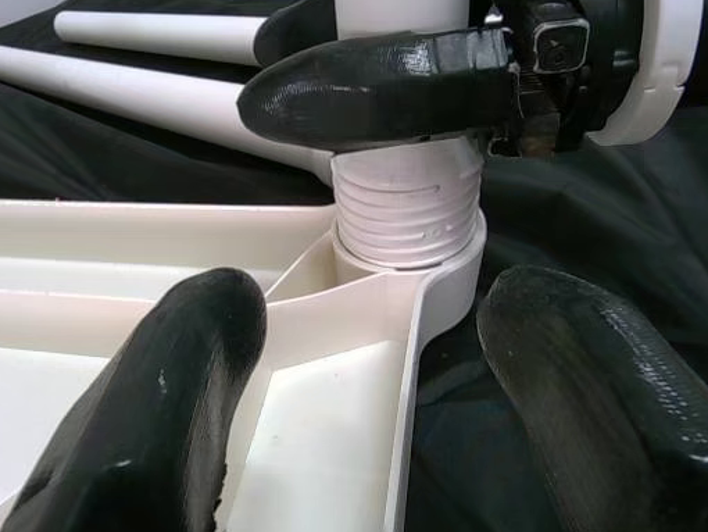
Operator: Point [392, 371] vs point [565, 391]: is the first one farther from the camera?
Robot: Yes
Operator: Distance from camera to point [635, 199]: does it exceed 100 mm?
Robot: Yes
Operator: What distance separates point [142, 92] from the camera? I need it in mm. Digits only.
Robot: 334
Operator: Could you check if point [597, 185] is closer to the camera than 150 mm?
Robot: No
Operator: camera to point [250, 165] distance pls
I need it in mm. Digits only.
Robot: 304
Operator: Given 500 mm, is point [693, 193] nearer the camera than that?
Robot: Yes
